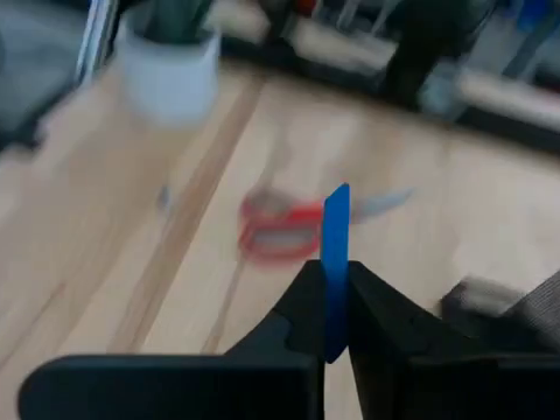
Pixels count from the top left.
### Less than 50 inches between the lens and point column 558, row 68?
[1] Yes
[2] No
2

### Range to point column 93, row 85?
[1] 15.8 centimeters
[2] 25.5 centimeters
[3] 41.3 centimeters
3

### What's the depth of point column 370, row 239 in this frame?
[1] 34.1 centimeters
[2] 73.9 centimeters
1

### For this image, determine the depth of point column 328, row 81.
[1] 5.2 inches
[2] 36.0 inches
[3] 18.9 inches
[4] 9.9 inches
3

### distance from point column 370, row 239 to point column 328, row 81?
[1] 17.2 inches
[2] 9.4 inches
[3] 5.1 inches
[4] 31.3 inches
2

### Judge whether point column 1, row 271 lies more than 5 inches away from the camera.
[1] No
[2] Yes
2

